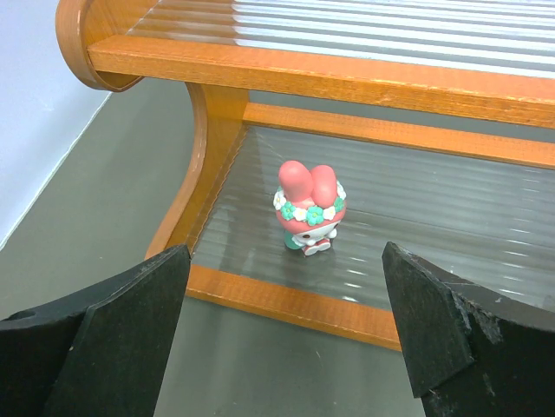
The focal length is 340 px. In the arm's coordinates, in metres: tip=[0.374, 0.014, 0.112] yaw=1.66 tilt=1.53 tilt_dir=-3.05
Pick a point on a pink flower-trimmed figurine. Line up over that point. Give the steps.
Pink flower-trimmed figurine: at (309, 200)
Going straight down, the gripper lands at: (289, 313)
Gap right in the picture ≈ 0.012 m
Gap up in the picture ≈ 0.047 m
Picture right, in the arm's axes = (cos(yaw), sin(yaw)) = (cos(1.66), sin(1.66)) = (-0.089, 0.996)
Picture up, in the arm's axes = (-sin(yaw), cos(yaw)) = (-0.996, -0.089)
Move = gap right * picture right + gap up * picture up = 0.012 * (-0.089, 0.996) + 0.047 * (-0.996, -0.089) = (-0.048, 0.008) m
Goal = tip + move = (0.374, 0.014) + (-0.048, 0.008) = (0.326, 0.022) m
Length of the move = sqrt((-0.048)^2 + 0.008^2) = 0.049 m
Already lined up (within 0.02 m)? 0.049 >= 0.02, so no
